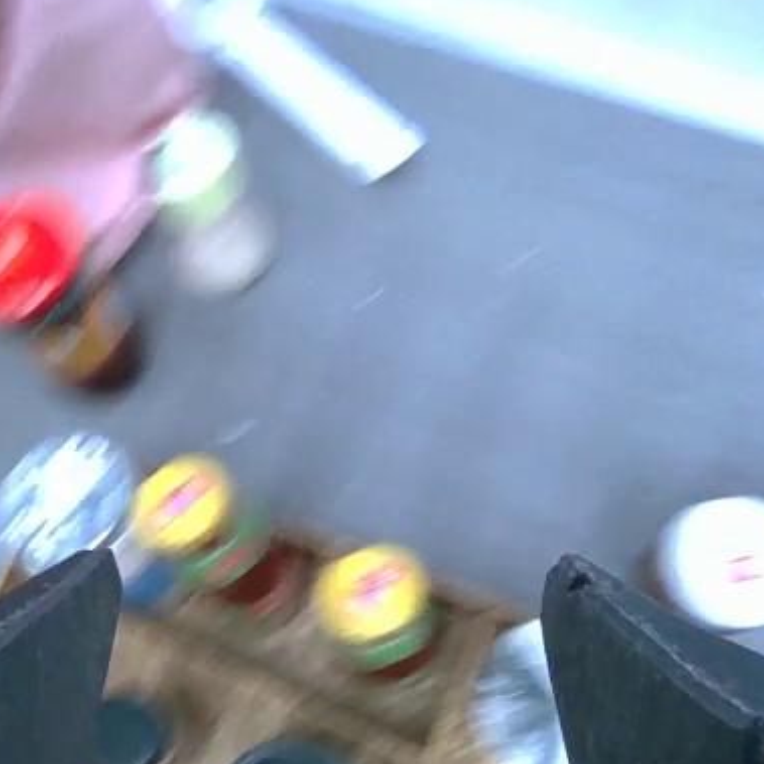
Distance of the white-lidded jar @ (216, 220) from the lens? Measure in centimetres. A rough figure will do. 51 cm
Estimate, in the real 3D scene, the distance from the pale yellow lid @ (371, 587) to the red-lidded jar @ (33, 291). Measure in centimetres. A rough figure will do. 24 cm
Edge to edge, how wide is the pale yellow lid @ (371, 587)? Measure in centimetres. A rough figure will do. 4 cm
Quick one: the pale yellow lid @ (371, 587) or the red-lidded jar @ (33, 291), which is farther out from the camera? the red-lidded jar
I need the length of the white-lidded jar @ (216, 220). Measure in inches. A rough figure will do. 5 in
